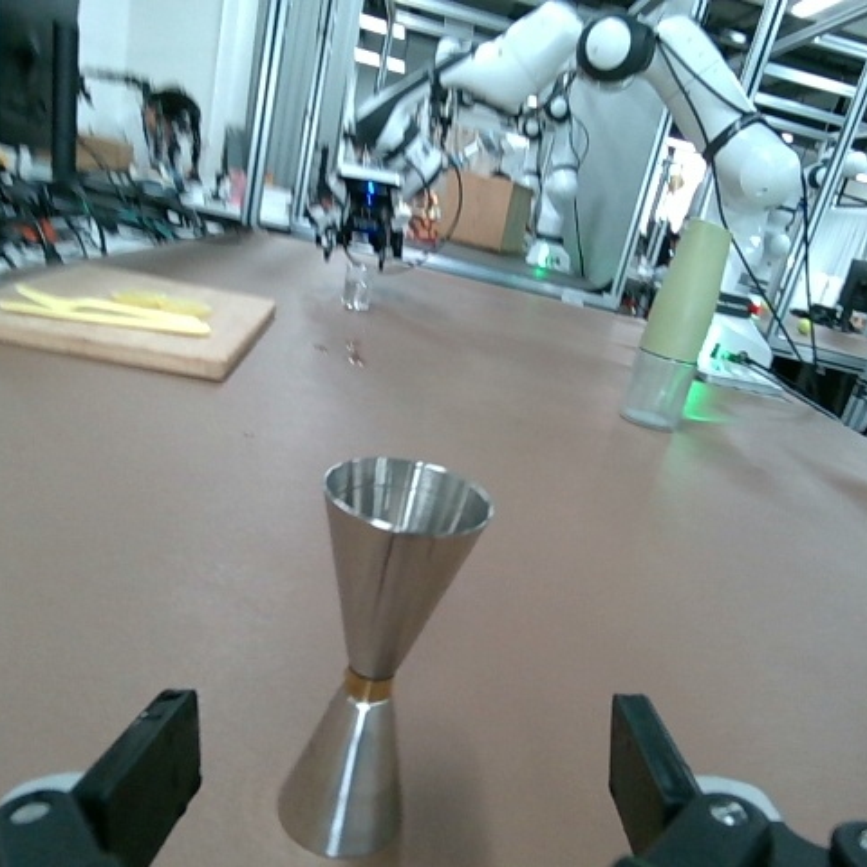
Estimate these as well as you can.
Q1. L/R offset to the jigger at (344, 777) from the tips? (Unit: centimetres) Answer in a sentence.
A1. The lateral offset of the jigger at (344, 777) from the gripper fingertips is 2.3 centimetres left.

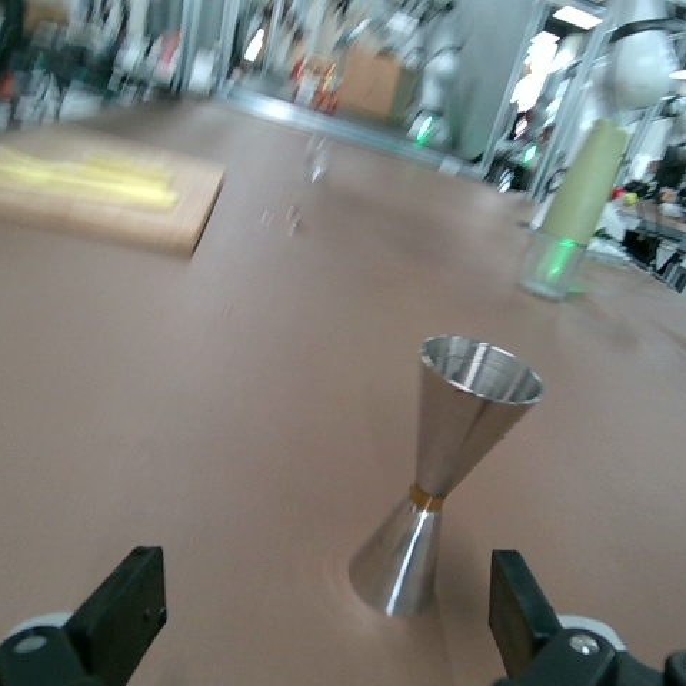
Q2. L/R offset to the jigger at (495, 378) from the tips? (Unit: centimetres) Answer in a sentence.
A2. The lateral offset of the jigger at (495, 378) from the gripper fingertips is 6.2 centimetres right.

